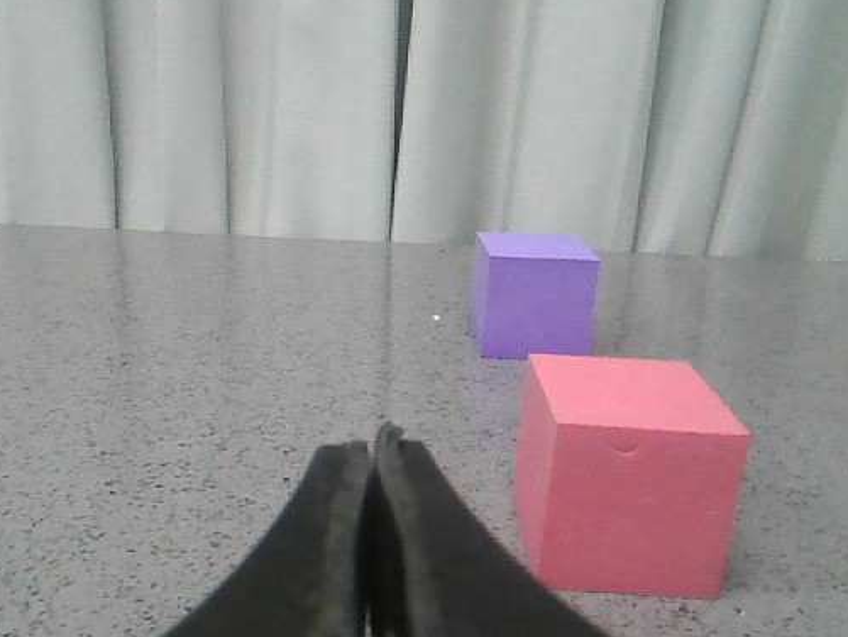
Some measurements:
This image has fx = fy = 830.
In this image, the depth of the purple cube seen at x=534, y=282 is roughly 45.7 cm.
In the left-right direction, the purple cube seen at x=534, y=282 is displaced from the claw by 9.6 cm to the right.
Looking down the gripper's axis, the fingertips are behind the pink cube seen at x=632, y=448 by 13.1 cm.
The TCP must translate sideways to align with the pink cube seen at x=632, y=448, by 8.4 cm to the right.
